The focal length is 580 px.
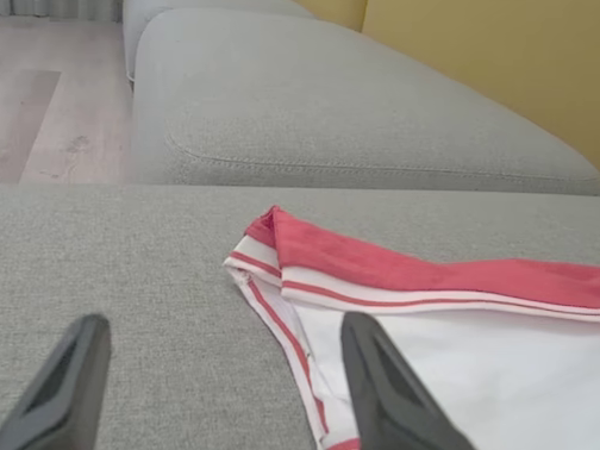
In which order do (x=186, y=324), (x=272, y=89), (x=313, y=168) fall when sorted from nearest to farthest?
(x=186, y=324) < (x=313, y=168) < (x=272, y=89)

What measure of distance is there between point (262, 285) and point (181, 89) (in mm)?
543

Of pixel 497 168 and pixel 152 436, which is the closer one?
pixel 152 436

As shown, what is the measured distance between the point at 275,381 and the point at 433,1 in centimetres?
124.2

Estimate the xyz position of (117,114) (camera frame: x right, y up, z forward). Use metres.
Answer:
(-0.575, 0.347, 1.810)

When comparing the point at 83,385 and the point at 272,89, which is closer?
the point at 83,385

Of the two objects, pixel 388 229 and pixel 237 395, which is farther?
pixel 388 229

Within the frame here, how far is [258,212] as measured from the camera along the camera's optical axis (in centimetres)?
37.4

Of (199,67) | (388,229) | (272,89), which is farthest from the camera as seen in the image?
(199,67)

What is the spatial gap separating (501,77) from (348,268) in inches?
35.73

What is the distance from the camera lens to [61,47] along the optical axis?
8.524 feet

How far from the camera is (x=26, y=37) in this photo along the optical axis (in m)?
2.691

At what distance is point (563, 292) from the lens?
0.274 m

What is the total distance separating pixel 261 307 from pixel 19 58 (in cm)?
241.1

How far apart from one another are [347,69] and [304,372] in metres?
0.745

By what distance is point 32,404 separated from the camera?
7.8 cm

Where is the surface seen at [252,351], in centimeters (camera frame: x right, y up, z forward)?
(-2.0, -5.2, 23.7)

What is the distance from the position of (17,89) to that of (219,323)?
6.423 feet

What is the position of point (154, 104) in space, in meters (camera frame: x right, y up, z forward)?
(-0.197, 0.162, 0.782)

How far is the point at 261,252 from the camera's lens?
0.286m

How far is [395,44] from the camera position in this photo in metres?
1.464

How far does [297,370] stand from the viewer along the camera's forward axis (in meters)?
0.227

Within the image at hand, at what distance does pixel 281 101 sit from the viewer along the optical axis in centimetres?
71.9
